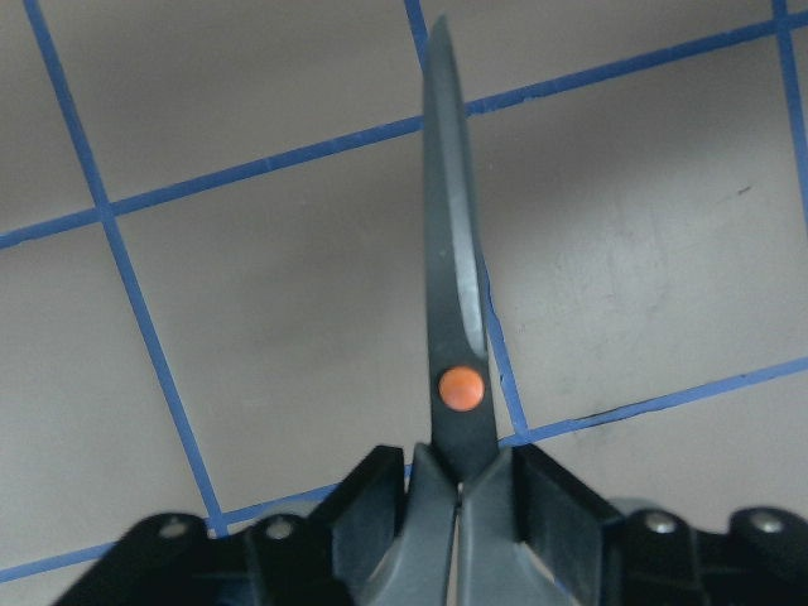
### Depth estimate for the dark blade at (463, 436), please.
Options: 8 centimeters | 13 centimeters
13 centimeters

### What would you say the width of the dark blade at (463, 436) is? A rough figure will do.
1 centimeter.

### Before I go further, how long is the dark blade at (463, 436)?
Options: 10 centimeters | 37 centimeters | 19 centimeters
10 centimeters

